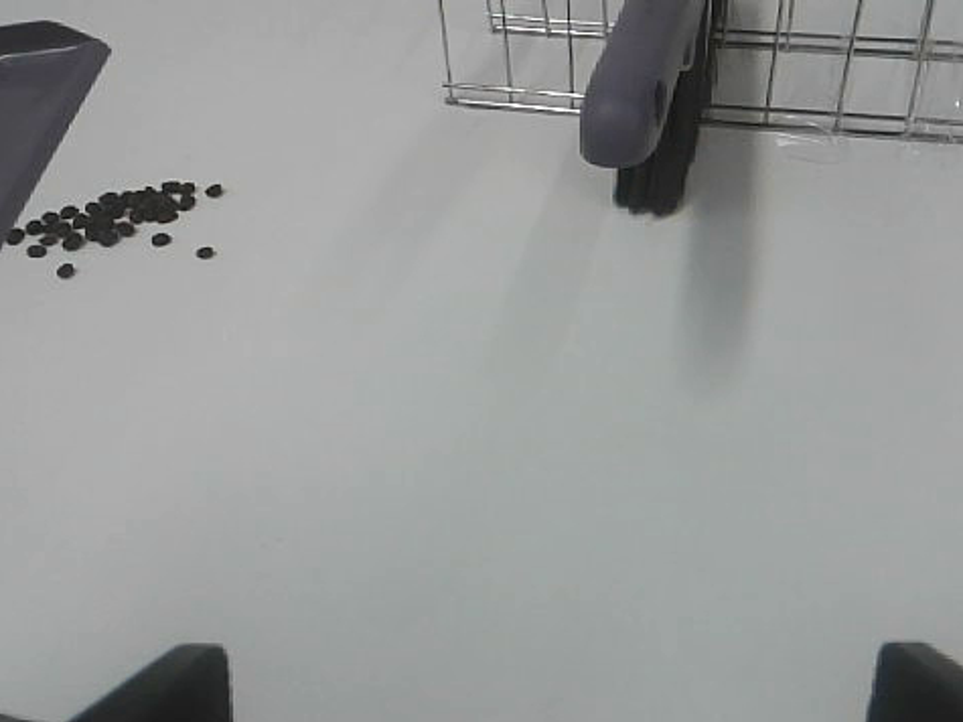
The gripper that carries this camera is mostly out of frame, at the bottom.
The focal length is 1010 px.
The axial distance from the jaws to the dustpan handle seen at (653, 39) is 297 mm.
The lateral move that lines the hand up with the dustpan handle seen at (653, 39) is 44 mm right.
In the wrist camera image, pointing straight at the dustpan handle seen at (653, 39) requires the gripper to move up.
